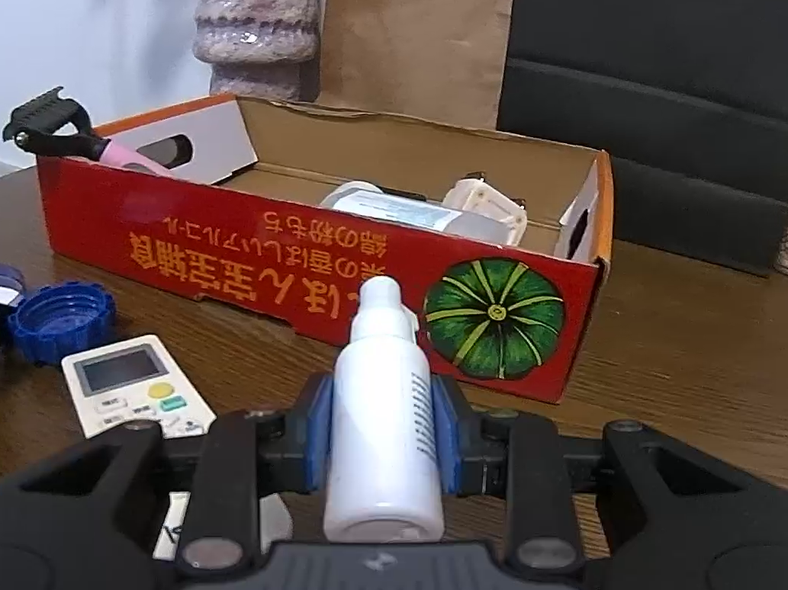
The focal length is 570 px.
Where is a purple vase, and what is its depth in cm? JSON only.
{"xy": [259, 8], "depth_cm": 50.0}
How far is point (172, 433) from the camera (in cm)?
17.3
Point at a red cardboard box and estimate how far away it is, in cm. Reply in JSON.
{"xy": [305, 267], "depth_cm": 25.1}
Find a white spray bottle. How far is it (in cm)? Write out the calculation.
Position in the image: (381, 389)
Edge pixels: (331, 409), (434, 409)
Apparent span = 434 - 331 = 103 px
True span ≈ 2.3 cm
Depth = focal length · true span / apparent span = 570 · 2.3 / 103 = 12.7 cm
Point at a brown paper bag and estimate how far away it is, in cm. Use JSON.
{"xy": [419, 8], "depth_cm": 48.4}
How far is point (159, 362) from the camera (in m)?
0.218
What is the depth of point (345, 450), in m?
0.112
